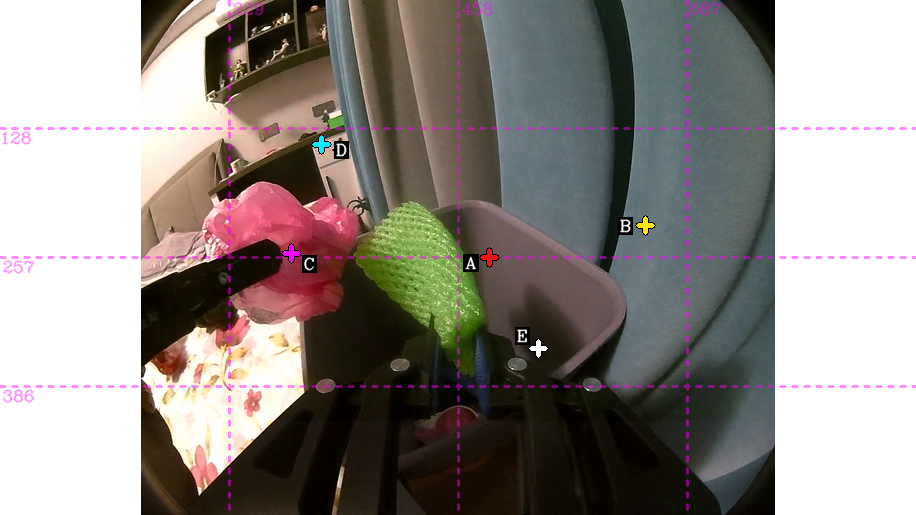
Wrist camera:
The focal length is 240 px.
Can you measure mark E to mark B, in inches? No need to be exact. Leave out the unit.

8

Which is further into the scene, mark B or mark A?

mark A

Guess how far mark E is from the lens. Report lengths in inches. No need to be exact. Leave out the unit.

11

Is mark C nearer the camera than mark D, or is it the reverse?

mark C

